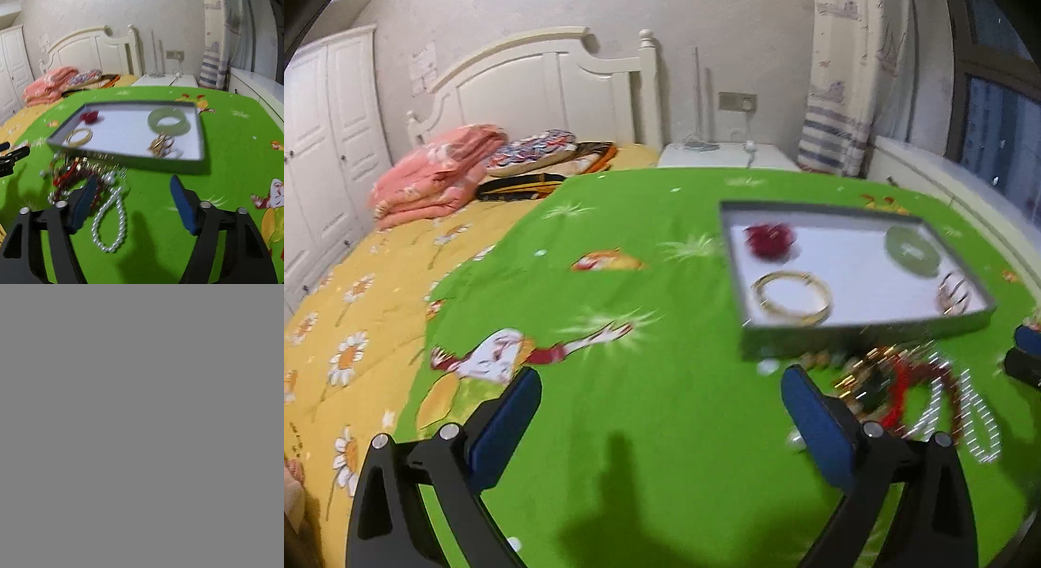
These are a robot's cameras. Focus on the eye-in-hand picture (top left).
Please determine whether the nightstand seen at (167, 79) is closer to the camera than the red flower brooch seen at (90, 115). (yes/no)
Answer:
no
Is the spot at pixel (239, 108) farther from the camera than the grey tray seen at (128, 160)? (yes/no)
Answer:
yes
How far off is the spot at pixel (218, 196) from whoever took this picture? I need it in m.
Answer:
0.145 m
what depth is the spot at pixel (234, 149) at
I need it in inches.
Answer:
7.9 in
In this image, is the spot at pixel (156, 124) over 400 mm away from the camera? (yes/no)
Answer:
no
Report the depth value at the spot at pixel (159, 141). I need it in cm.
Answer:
21.6 cm
